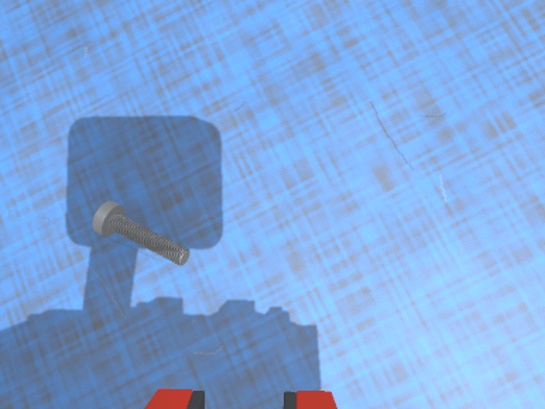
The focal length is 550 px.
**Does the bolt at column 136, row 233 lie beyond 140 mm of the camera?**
Yes

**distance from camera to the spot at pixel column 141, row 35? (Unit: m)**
Around 0.271 m

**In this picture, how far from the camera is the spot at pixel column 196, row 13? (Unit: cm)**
Around 26.8 cm

